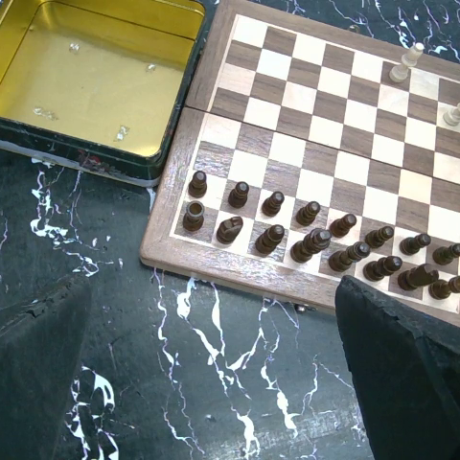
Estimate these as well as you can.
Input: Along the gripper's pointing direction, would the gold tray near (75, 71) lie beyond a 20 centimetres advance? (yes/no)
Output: Yes
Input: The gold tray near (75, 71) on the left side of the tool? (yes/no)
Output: Yes
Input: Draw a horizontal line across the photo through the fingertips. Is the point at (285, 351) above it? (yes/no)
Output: No
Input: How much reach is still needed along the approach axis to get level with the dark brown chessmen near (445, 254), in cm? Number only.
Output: 12.7
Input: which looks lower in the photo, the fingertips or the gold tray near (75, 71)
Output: The fingertips
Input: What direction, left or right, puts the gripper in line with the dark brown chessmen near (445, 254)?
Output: right
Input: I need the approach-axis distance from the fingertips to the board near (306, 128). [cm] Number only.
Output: 23.6
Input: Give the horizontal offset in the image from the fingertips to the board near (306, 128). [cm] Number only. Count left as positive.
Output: -8.3
